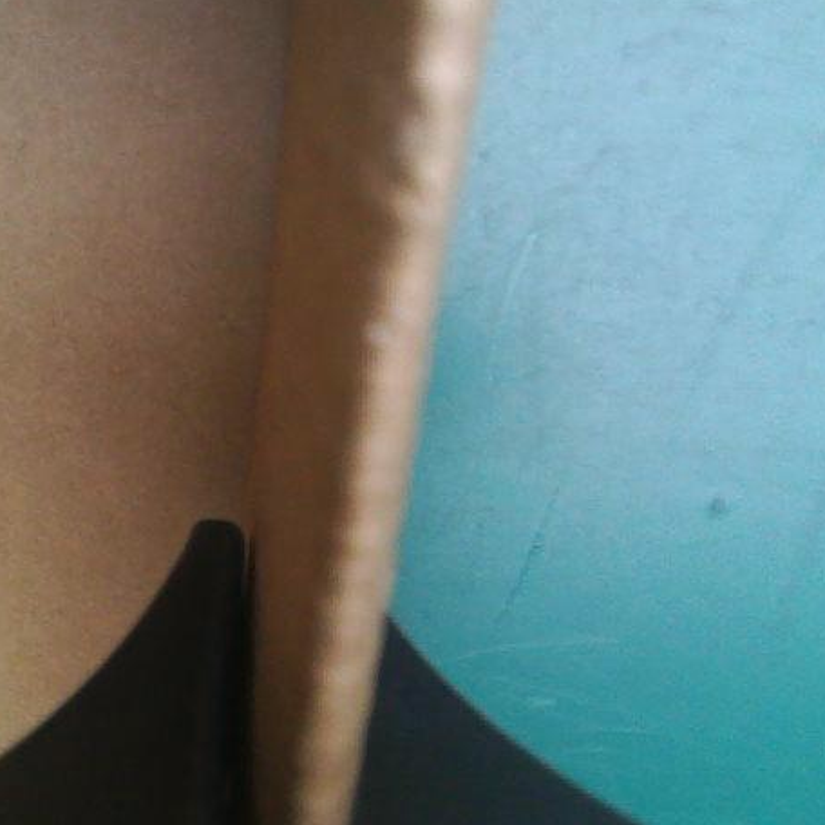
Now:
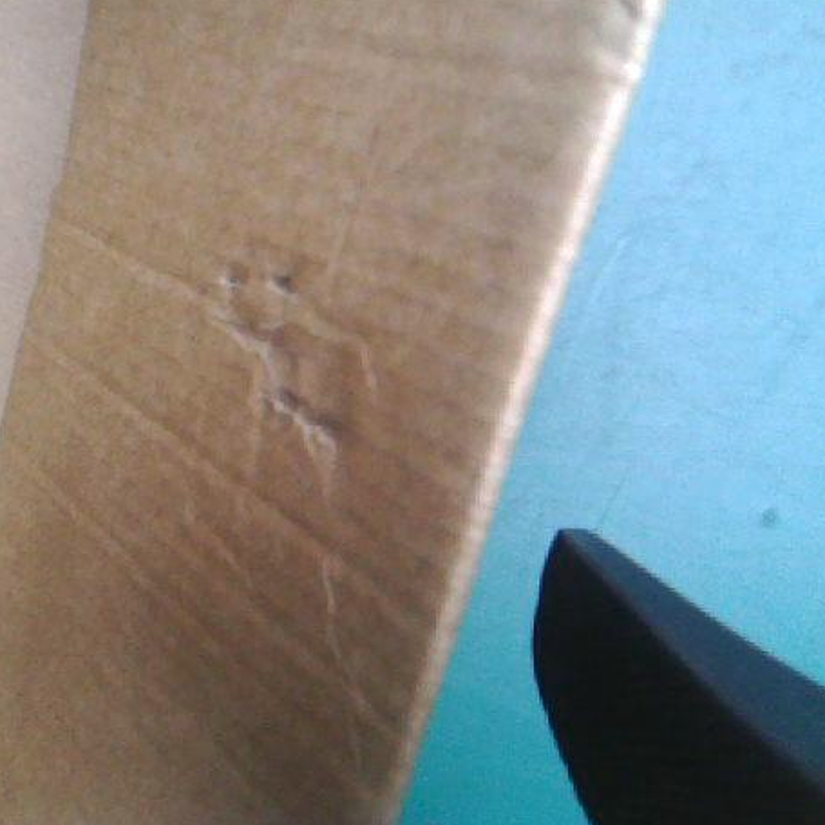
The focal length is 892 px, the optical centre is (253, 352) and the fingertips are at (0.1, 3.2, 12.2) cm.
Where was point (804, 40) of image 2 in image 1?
[693, 15]
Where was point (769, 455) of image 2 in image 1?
[710, 441]
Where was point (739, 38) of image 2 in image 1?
[626, 20]
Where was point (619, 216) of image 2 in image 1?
[525, 211]
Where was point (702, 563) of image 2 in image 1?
[652, 560]
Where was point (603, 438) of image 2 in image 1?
[535, 440]
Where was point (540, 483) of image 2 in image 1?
[474, 492]
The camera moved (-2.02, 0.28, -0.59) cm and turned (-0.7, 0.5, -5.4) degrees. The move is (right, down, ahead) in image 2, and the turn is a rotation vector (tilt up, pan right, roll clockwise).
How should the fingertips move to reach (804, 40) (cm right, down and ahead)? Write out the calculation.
Match in image 1: (693, 15)
Lens distortion: small
With the camera's turn undone = (693, 15) rotated by (0.7, -0.5, 5.4) degrees = (715, 47)
Parallax in x = 715 - 804 = -89 px
Pixels from centre = 715 - 253 = 462 px
Depth = (focal length * move right - pixels from centre * move ahead) / parallax = (892 * (-2.02) - 462 * (-0.59)) / (-89) = (-1801.84 - (-272.58)) / (-89) = -1529.26 / (-89) = 17.2 cm
Right of the camera = (x - centre x) * depth / focal length = (804 - 253) * 17.2 / 892 = 10.6 cm
Down from the camera = (y - centre y) * depth / focal length = (40 - 352) * 17.2 / 892 = -6.0 cm
From the fingertips = (right, down, depth) - fingertips = (10.6, -6.0, 17.2) - (0.1, 3.2, 12.2) = (10.5, -9.2, 5.0) cm
Would closing now pinch that exact spot? no
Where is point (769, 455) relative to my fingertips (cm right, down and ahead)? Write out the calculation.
Match in image 1: (710, 441)
Lens distortion: small
With the camera's turn undone = (710, 441) rotated by (0.7, -0.5, 5.4) degrees = (690, 472)
Parallax in x = 690 - 769 = -79 px
Pixels from centre = 690 - 253 = 437 px
Depth = (focal length * move right - pixels from centre * move ahead) / parallax = (892 * (-2.02) - 437 * (-0.59)) / (-79) = (-1801.84 - (-257.83)) / (-79) = -1544.01 / (-79) = 19.5 cm
Right of the camera = (x - centre x) * depth / focal length = (769 - 253) * 19.5 / 892 = 11.3 cm
Down from the camera = (y - centre y) * depth / focal length = (455 - 352) * 19.5 / 892 = 2.3 cm
From the fingertips = (right, down, depth) - fingertips = (11.3, 2.3, 19.5) - (0.1, 3.2, 12.2) = (11.2, -0.9, 7.3) cm
Would closing now pinch that exact spot? no
